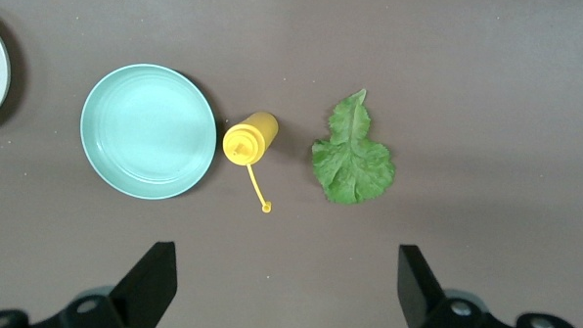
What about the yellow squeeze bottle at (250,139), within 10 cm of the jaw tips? No.
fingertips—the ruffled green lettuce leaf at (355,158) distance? The distance separating the ruffled green lettuce leaf at (355,158) from the fingertips is 15.7 in.
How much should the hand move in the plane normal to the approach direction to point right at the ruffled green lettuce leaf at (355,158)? The alignment correction needed for the ruffled green lettuce leaf at (355,158) in gripper coordinates is 2.9 in to the right and 1.9 in down.
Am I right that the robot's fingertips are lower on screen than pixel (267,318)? No.
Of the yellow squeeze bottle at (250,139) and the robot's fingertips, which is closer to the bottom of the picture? The robot's fingertips are closer to the bottom edge than the yellow squeeze bottle at (250,139).
